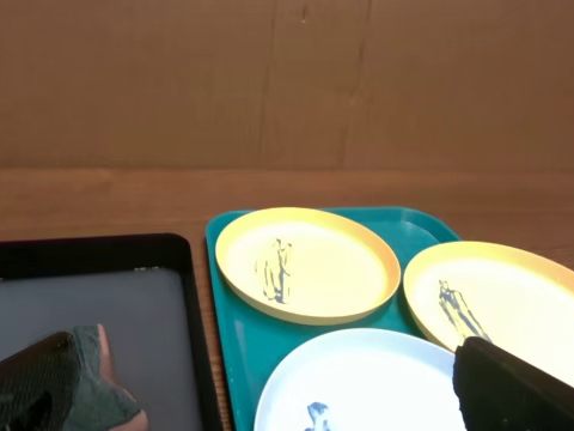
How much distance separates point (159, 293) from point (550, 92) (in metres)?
0.77

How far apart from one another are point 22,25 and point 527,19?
2.456 ft

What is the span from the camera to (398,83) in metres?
0.64

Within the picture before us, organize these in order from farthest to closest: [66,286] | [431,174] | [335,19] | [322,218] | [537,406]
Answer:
1. [431,174]
2. [335,19]
3. [322,218]
4. [66,286]
5. [537,406]

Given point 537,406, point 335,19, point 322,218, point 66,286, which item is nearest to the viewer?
point 537,406

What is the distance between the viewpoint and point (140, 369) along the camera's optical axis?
27.4 centimetres

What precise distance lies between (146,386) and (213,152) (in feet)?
1.36

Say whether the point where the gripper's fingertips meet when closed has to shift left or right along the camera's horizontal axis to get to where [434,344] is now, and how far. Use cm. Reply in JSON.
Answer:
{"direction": "right", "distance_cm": 12.8}

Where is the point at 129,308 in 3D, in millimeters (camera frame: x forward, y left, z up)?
(323, 134, -79)

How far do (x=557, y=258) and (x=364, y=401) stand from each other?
37.2 cm

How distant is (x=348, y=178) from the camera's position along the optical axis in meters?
0.65

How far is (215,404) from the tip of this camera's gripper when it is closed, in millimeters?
175

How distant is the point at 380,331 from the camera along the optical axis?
12.28 inches

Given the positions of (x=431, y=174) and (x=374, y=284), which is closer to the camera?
(x=374, y=284)

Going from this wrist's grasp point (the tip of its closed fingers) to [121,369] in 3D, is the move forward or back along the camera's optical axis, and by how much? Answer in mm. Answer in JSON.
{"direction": "forward", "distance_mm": 177}

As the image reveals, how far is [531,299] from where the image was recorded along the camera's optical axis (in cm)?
39.3

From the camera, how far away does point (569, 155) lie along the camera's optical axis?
2.676 ft

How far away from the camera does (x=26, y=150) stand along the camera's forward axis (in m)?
0.54

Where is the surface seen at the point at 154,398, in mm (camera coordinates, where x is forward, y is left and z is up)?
(256, 89, -123)

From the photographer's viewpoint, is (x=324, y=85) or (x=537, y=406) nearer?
(x=537, y=406)

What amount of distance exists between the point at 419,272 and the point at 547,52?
1.773 feet

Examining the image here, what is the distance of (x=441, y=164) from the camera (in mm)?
741

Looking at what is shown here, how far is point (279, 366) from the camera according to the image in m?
0.27

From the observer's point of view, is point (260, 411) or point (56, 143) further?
point (56, 143)

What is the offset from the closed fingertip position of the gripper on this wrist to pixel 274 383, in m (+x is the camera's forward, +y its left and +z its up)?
(0.168, 0.003, -0.080)

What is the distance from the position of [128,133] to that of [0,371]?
0.55 m

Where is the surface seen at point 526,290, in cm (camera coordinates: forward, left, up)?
(40.4, -24.4, -7.6)
